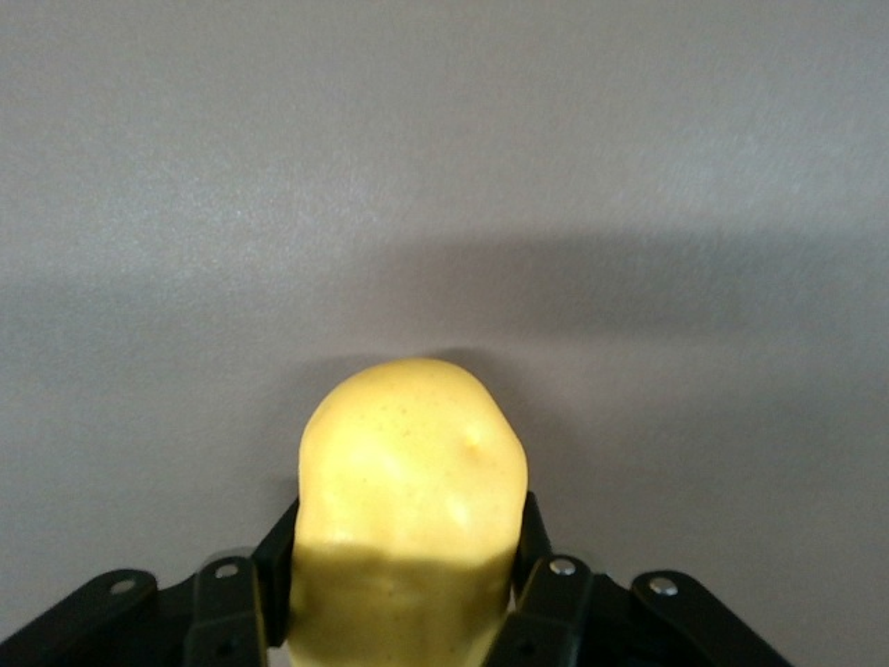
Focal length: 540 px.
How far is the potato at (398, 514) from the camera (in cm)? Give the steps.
Physical size ≈ 5.3 cm
Edge pixels: (298, 508), (520, 522)
Apparent size = √((520 - 298)² + (522 - 508)²) = 222 px
Distance = focal length · physical size / apparent size = 540 · 5.3 / 222 = 12.9 cm
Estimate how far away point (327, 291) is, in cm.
15.7
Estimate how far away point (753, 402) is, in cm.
15.8
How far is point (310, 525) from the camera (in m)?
0.125
